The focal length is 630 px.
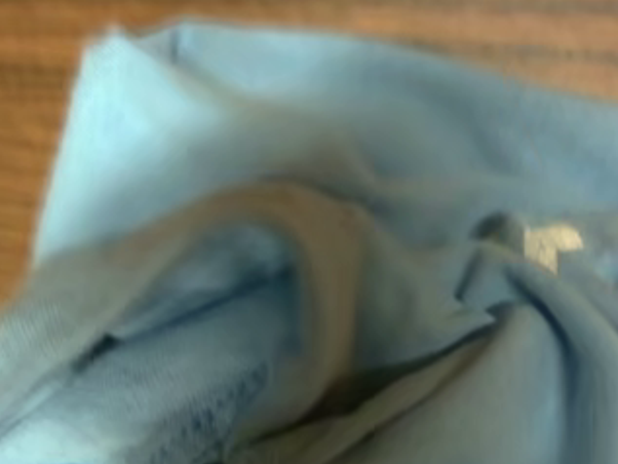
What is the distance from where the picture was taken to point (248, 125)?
14.2cm

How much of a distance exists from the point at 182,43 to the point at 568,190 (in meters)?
0.094

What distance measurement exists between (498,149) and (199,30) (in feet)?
0.245

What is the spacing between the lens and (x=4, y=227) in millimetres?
162

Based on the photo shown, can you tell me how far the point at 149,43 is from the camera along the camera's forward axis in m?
0.150

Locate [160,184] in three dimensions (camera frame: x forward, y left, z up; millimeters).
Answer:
(137, 33, 10)

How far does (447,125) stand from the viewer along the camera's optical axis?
14.5 centimetres

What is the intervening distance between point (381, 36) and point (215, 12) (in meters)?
0.040

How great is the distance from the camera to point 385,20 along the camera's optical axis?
151mm

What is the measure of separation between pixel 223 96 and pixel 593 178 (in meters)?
0.082

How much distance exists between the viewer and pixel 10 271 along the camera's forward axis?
163 mm

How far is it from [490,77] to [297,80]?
4.3cm

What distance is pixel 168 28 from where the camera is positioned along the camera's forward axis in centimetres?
15.4

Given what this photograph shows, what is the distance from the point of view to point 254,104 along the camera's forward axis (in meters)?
0.146

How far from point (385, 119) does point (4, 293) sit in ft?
0.357

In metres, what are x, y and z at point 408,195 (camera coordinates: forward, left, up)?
(0.138, -0.021, 0.007)

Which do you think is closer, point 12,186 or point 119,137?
point 119,137

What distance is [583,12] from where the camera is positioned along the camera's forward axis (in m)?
0.147

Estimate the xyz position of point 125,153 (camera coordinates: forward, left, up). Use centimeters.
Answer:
(13.8, 4.1, 1.7)
